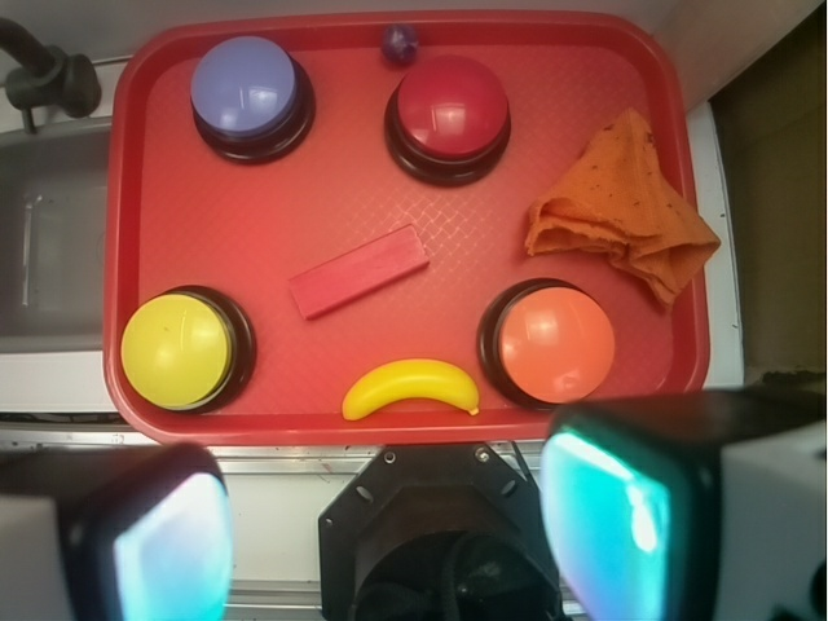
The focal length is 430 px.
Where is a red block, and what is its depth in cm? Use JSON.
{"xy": [359, 271], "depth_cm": 28.1}
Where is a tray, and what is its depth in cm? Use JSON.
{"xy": [260, 220], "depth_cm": 29.3}
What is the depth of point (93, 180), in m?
0.30
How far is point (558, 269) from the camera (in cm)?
29.6
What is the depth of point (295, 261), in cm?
29.2
